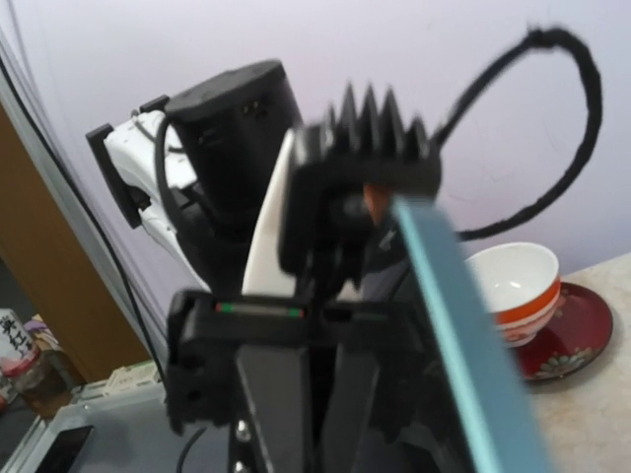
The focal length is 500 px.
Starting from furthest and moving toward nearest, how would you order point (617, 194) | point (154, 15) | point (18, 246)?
point (18, 246), point (617, 194), point (154, 15)

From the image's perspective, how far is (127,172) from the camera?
0.425 metres

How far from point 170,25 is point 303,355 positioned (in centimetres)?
49.8

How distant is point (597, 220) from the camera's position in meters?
0.596

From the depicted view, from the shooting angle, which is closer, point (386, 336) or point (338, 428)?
point (338, 428)

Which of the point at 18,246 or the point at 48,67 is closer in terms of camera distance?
the point at 48,67

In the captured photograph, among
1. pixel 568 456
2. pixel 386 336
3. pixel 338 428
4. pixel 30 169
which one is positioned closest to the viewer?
pixel 338 428

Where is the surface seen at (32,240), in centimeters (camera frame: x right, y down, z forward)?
(-78.6, 1.1, 131.2)

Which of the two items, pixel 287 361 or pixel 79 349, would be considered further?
pixel 79 349

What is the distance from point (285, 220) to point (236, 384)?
56mm

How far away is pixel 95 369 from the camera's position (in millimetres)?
1517

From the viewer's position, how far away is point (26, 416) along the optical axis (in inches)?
96.19

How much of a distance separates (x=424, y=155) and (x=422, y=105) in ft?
1.580

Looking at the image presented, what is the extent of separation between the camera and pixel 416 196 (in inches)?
4.47

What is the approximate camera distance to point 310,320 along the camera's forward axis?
6.35 inches

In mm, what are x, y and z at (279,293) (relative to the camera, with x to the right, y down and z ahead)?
(-11, 19, 173)

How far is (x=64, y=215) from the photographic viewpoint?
0.609 meters

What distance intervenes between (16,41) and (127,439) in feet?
1.751

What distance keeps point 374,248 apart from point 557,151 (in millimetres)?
527

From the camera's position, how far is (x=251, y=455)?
0.154 meters

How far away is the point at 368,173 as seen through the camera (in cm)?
10.8

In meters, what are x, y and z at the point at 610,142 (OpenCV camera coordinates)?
(0.366, -0.115, 0.553)

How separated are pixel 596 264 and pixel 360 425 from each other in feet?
1.801
